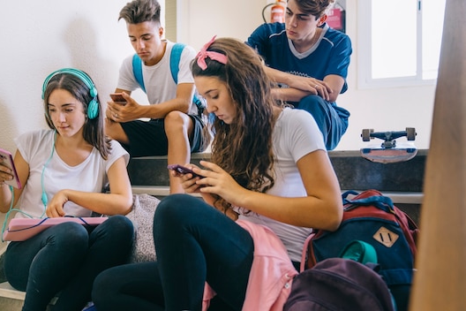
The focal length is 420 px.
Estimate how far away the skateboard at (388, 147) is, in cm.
145.0
